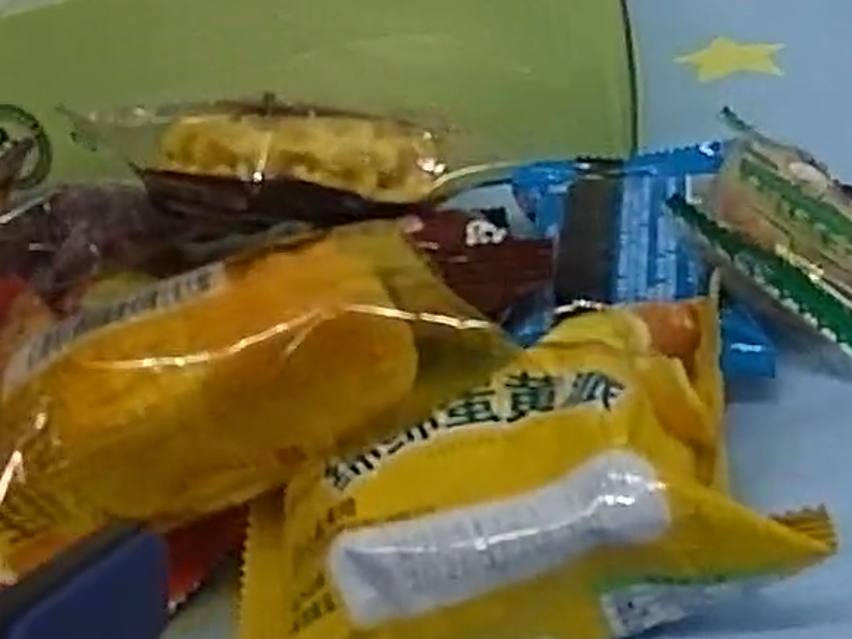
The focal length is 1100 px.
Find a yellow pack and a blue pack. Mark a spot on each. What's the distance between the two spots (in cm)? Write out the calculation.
Yellow pack: at (560, 511), depth ≈ 18.4 cm
Blue pack: at (610, 221), depth ≈ 29.2 cm
Gap across the image ≈ 5.7 cm
Depth gap = 29.2 − 18.4 = 10.8 cm
Total distance = √(gap across the image² + depth gap²) = √(5.7² + 10.8²) = 12.2 cm
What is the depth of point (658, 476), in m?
0.186
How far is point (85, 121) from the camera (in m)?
0.371
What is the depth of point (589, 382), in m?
0.203
